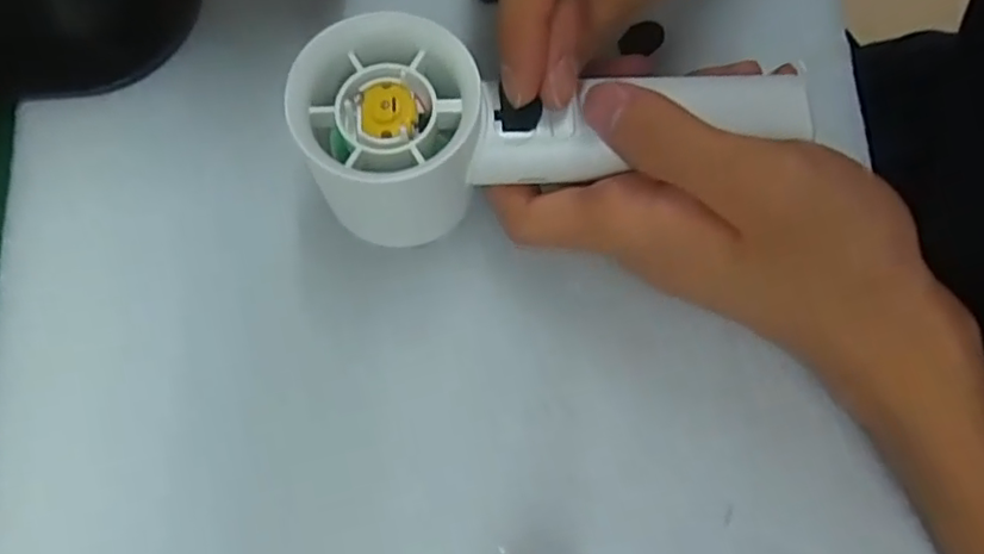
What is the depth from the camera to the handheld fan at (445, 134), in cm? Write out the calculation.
Opposite edges: (327, 207), (803, 81)
Actual size across the line of sight ~ 16.2 cm
Size in pixels = sqrt((803 - 327)**2 + (207 - 81)**2) = 492 px
Focal length ~ 680 px
Depth = focal length * actual size / size in pixels = 680 * 16.2 / 492 = 22.4 cm
